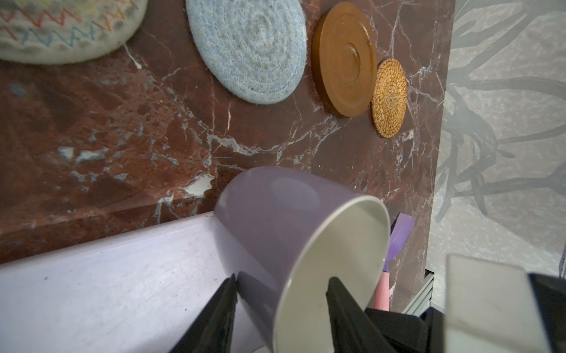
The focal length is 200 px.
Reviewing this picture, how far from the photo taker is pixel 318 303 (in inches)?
5.38

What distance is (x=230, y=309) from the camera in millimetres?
83

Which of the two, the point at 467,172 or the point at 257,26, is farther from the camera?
the point at 467,172

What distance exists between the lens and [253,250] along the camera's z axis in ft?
0.29

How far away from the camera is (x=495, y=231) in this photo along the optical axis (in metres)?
0.47

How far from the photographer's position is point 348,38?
21.9 cm

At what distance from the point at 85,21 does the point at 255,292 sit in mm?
147

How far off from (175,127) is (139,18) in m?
0.06

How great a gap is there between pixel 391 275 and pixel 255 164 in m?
0.38

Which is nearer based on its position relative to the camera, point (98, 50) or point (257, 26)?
point (98, 50)

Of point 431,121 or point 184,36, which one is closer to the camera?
point 184,36

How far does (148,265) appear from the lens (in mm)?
131

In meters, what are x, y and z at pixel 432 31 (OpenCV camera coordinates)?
(0.284, -0.255, 0.375)

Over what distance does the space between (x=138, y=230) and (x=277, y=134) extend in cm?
12.5

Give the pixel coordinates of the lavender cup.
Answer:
(276, 220)

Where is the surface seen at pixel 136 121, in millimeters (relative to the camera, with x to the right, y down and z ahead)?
(-89, -31, 121)

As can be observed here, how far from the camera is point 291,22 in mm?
173

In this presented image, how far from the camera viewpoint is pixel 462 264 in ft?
0.23
